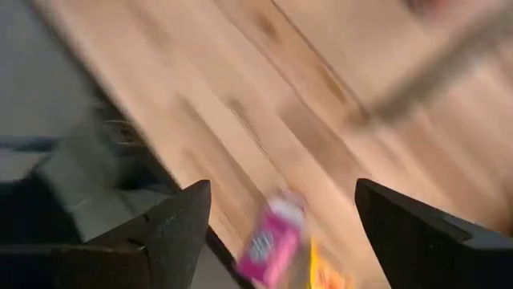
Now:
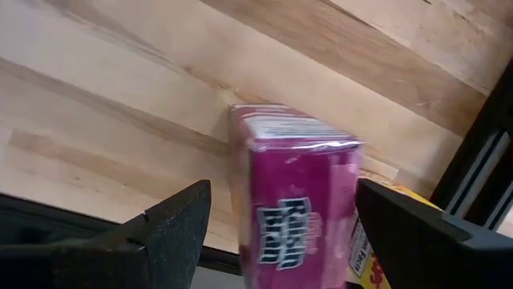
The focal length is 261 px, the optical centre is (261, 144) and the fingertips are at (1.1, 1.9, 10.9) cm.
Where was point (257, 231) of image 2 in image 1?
[250, 237]
